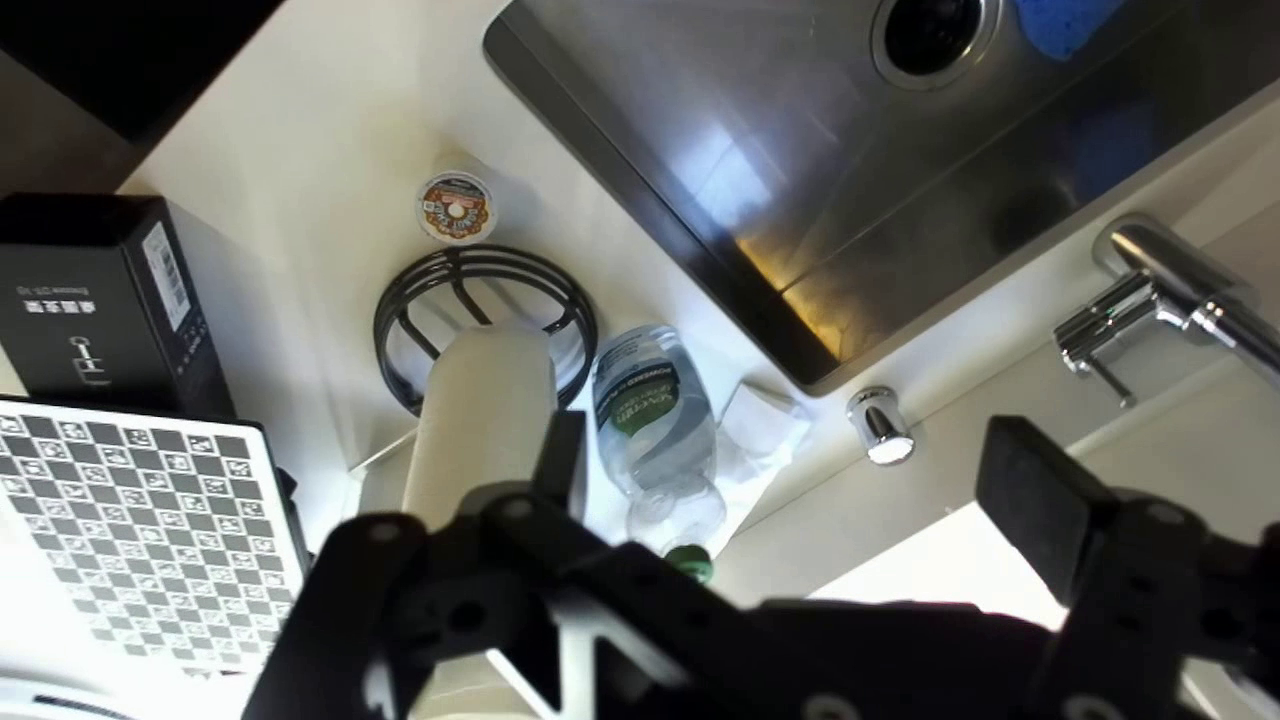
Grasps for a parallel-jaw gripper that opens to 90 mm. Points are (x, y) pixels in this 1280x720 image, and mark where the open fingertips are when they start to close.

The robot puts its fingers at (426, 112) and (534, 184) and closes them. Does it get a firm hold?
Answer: No

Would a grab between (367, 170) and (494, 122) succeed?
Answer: No

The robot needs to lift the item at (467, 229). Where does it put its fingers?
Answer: [[400, 181], [512, 196]]

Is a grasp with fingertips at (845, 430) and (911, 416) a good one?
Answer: Yes

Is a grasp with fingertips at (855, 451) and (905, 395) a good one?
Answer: Yes

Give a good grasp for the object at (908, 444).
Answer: [[848, 440], [909, 407]]

